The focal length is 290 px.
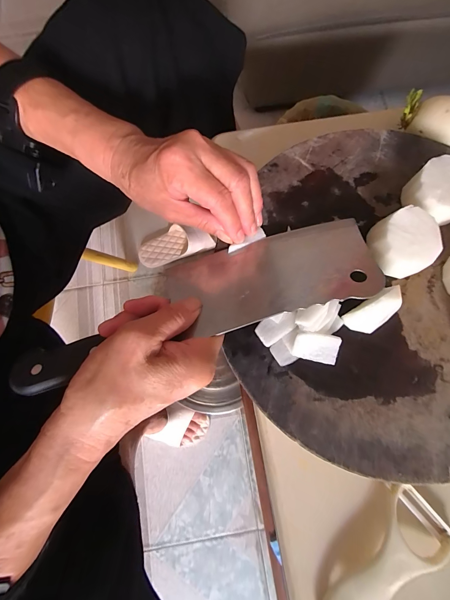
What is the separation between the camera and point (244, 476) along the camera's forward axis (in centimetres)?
67.9

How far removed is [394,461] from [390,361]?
0.237 ft

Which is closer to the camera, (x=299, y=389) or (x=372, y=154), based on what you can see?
(x=299, y=389)

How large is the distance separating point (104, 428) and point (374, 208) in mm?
278

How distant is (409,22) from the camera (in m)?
0.651

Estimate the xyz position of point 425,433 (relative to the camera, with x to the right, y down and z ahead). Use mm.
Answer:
(152, 101, 221)

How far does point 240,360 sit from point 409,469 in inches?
5.77

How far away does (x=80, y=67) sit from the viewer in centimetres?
27.1

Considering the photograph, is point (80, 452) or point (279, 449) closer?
point (80, 452)

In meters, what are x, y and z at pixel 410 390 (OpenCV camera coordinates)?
(0.147, 0.071, 0.228)

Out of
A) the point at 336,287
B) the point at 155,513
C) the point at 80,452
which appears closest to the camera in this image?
the point at 80,452

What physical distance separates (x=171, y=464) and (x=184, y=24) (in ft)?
2.544

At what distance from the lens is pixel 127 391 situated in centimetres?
16.6

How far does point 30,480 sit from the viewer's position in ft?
0.525

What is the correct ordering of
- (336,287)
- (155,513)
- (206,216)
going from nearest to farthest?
(336,287), (206,216), (155,513)

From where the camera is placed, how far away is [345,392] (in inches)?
8.98

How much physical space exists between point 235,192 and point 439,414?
0.766ft

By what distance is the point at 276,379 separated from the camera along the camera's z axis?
9.04 inches

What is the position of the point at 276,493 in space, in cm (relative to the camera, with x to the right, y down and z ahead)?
(4.4, 16.3, 25.1)

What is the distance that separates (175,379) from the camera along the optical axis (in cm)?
17.6

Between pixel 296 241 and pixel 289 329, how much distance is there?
2.98 inches

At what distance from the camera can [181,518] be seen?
0.660 m
